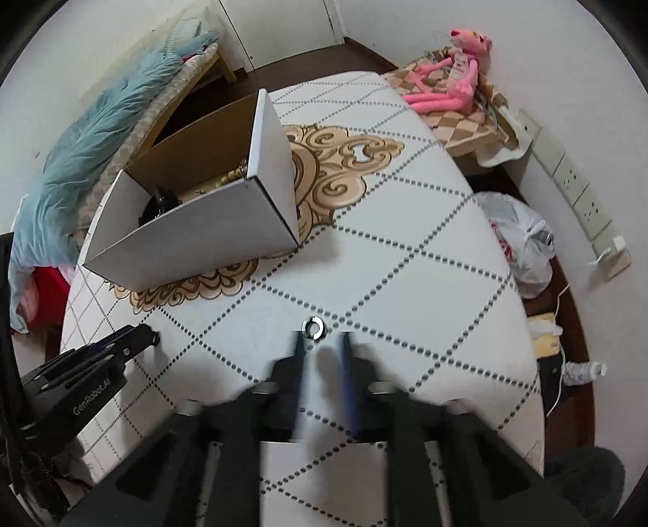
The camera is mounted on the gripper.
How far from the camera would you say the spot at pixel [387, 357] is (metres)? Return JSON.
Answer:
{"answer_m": 0.129}
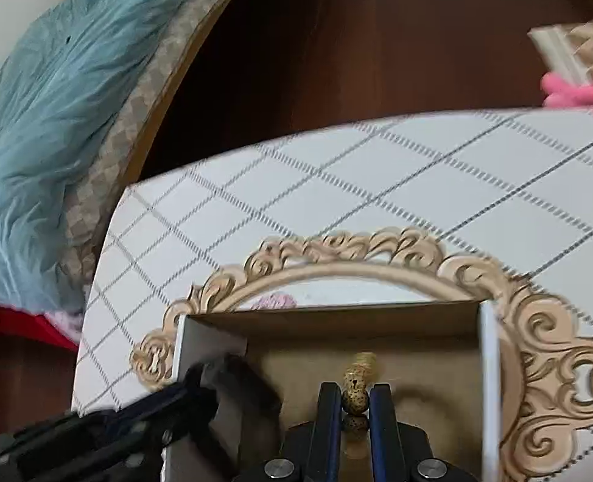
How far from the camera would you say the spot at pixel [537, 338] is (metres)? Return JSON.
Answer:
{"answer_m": 0.187}
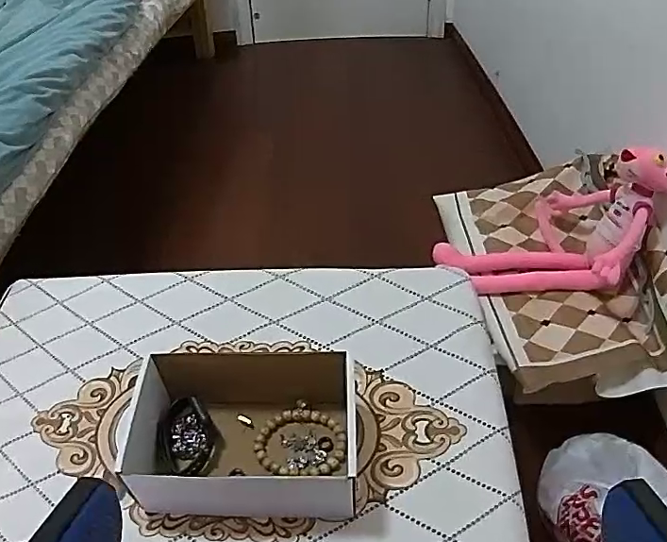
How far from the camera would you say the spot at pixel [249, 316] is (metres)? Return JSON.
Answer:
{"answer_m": 0.616}
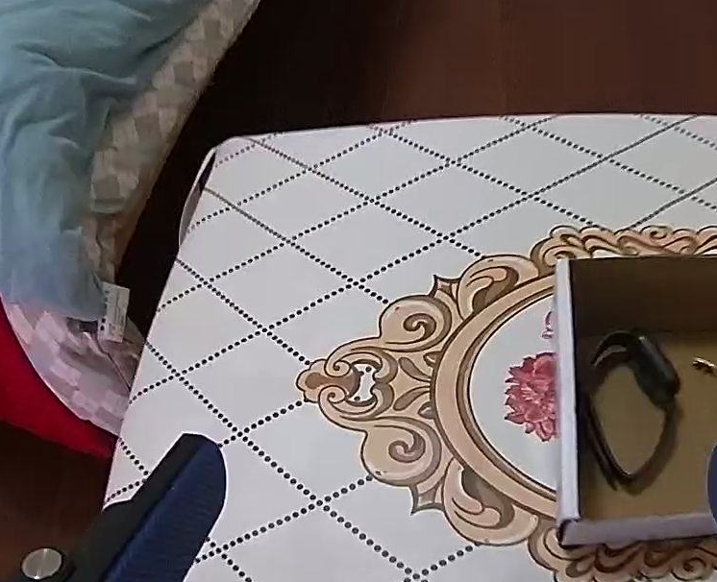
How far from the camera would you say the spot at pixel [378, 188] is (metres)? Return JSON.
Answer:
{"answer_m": 0.407}
